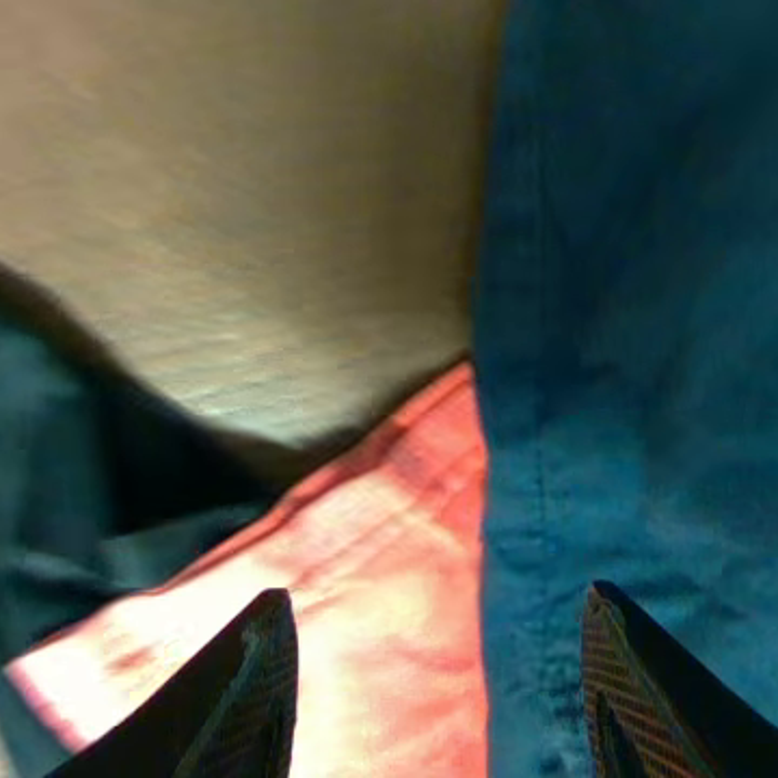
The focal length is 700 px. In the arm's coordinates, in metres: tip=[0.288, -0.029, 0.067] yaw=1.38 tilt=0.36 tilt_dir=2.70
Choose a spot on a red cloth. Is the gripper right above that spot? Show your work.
Red cloth: pixel (366, 541)
Spot straight below the gripper: (407, 505)
Gap right in the picture ≈ -0.009 m
Gap up in the picture ≈ -0.009 m
Picture right, in the arm's axes = (cos(yaw), sin(yaw)) = (cos(1.38), sin(1.38)) = (0.190, 0.982)
Picture up, in the arm's axes = (-sin(yaw), cos(yaw)) = (-0.982, 0.190)
Move = gap right × picture right + gap up × picture up = -0.009 × (0.190, 0.982) + (-0.009) × (-0.982, 0.190) = (0.007, -0.011) m
New position = tip + move = (0.288, -0.029) + (0.007, -0.011) = (0.295, -0.040) m
Distance to move = √(0.007² + (-0.011)²) = 0.013 m
Lined up (within 0.02 m)? 0.013 < 0.02, so yes
